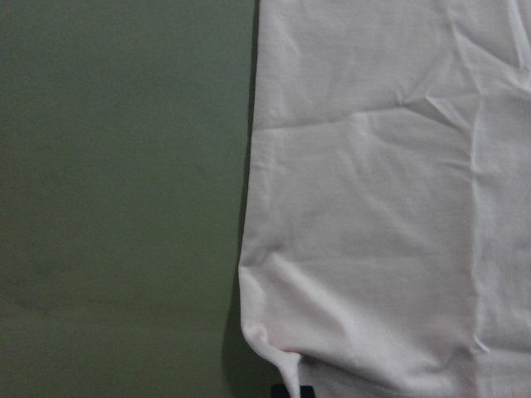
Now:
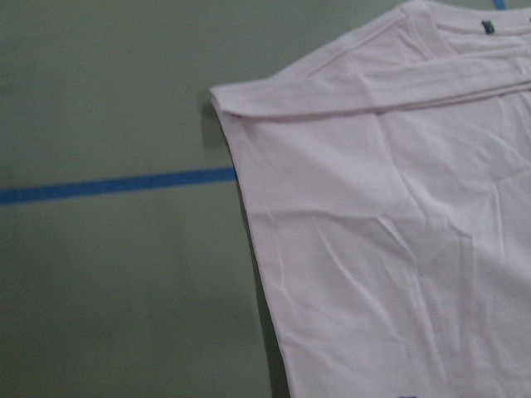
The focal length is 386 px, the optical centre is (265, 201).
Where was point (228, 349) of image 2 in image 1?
out of view
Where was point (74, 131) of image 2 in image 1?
out of view
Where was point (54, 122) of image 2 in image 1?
out of view
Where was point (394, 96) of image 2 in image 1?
out of view
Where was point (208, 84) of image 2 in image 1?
out of view
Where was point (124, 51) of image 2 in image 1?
out of view
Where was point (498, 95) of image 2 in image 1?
out of view
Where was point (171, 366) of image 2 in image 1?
out of view
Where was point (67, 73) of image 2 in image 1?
out of view
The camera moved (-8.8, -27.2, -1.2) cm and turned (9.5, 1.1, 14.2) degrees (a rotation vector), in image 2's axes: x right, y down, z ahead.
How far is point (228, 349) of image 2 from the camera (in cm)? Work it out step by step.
Same point in image 1: out of view, so can't triangulate
Depth ≈ 22.9 cm
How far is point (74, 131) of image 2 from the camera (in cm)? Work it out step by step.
Same point in image 1: out of view, so can't triangulate
Depth ≈ 25.5 cm
